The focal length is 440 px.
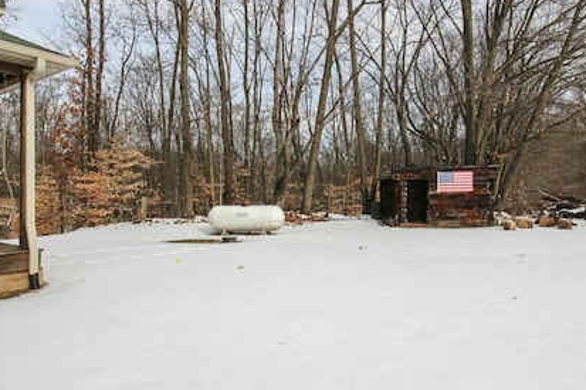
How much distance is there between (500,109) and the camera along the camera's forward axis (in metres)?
12.2

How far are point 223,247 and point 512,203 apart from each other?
11.7 metres

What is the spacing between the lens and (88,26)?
16.2 m

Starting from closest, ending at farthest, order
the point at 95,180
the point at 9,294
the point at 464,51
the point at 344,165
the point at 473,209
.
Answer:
the point at 9,294
the point at 473,209
the point at 464,51
the point at 95,180
the point at 344,165

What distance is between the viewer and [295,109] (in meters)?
14.6

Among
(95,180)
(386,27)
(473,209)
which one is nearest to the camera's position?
(473,209)

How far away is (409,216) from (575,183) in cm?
1914

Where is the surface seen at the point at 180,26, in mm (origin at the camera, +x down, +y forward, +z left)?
(-5392, 13938, 3575)

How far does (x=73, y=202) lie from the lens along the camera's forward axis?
1619 cm

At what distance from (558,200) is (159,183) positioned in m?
17.7

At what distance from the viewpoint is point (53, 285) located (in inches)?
197

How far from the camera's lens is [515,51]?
35.5ft

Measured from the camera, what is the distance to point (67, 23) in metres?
17.2

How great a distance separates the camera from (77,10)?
16894mm

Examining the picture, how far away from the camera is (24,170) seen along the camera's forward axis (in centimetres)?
484

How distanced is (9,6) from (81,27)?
2.56 metres

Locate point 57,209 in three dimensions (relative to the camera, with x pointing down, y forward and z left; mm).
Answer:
(524, 16246, 8766)

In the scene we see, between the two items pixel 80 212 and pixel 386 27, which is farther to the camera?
pixel 386 27

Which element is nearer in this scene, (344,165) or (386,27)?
(386,27)

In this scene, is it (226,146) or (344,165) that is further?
(344,165)

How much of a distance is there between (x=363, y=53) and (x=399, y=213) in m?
8.45

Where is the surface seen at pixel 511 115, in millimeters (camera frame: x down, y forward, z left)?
(-2105, 11633, -5784)

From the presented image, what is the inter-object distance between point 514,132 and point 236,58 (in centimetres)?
1336
